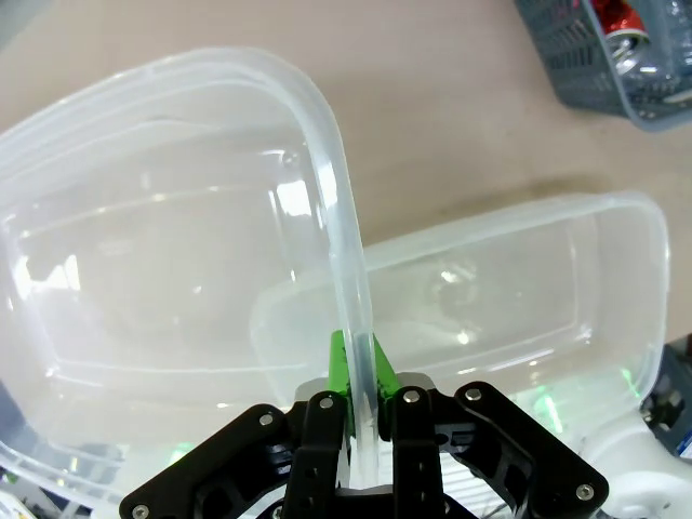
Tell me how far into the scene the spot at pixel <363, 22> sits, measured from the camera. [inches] Approximately 10.9 in
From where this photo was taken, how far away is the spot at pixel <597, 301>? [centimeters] Approximately 34.7 cm
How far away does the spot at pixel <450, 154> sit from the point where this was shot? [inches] Approximately 12.3 in
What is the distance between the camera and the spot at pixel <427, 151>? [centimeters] Approximately 31.4 cm
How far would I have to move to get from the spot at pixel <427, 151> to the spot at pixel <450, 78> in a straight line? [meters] Approximately 0.066 m
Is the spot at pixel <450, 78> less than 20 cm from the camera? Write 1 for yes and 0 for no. 0
